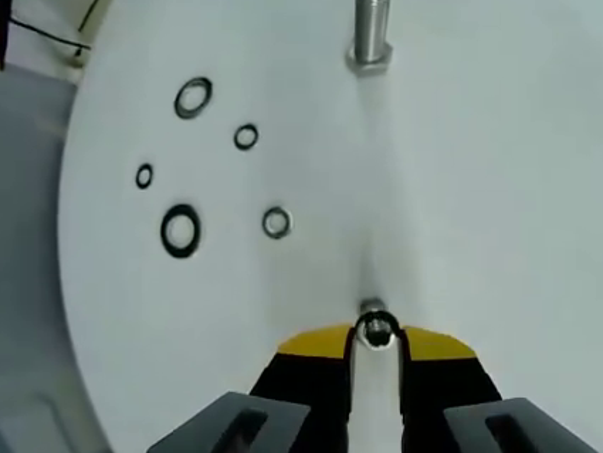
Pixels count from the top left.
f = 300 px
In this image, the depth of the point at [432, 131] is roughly 0.169 meters.
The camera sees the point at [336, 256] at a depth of 0.171 meters.
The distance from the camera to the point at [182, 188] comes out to 0.194 meters.
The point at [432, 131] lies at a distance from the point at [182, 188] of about 0.168 meters.
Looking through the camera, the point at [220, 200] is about 0.188 meters away.
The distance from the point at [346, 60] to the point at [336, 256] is 0.132 meters.
